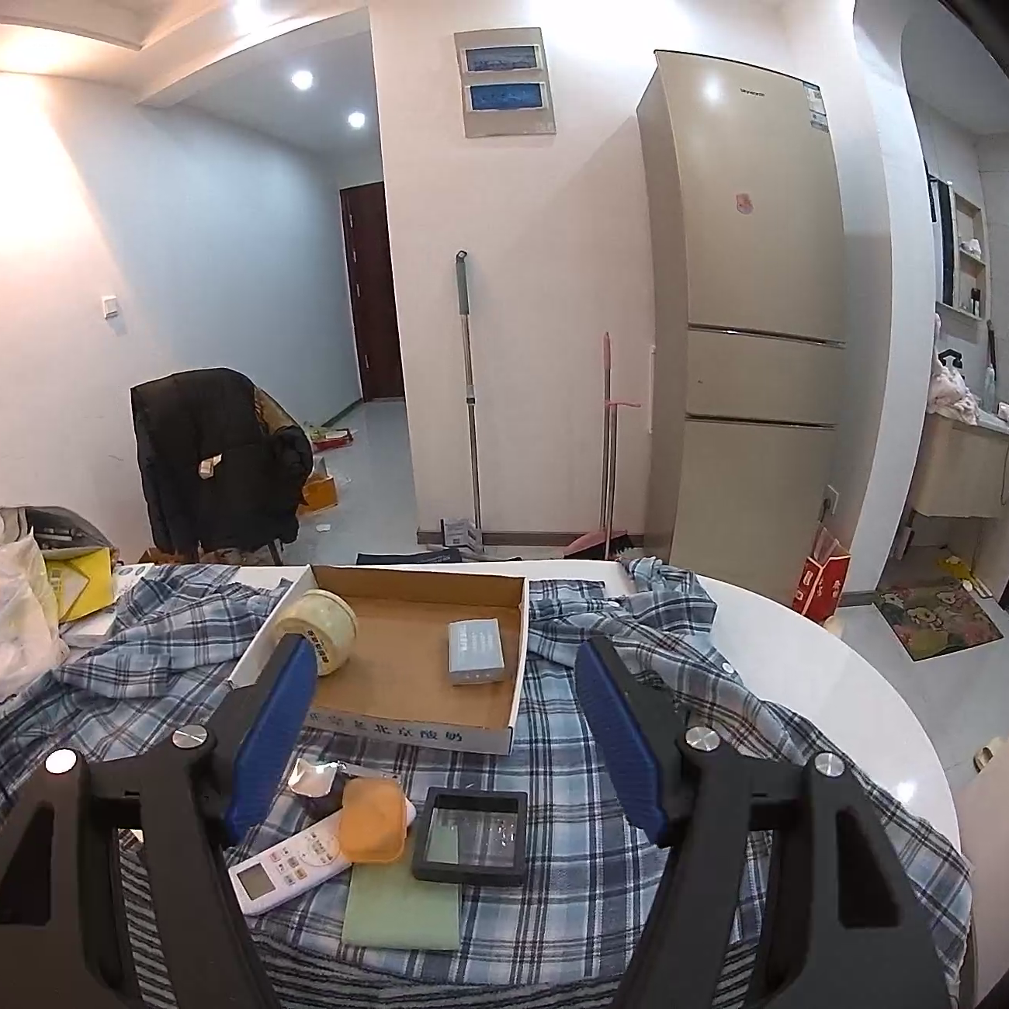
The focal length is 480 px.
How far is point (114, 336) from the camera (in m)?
1.660
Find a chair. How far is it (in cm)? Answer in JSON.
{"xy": [218, 459], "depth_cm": 147.9}
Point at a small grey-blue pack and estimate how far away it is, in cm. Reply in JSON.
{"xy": [475, 651], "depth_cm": 41.0}
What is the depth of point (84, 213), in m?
1.290
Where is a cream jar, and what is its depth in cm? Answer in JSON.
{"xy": [322, 625], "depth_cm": 38.8}
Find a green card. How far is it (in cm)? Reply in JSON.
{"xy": [403, 908], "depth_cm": 21.7}
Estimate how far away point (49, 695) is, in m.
0.341
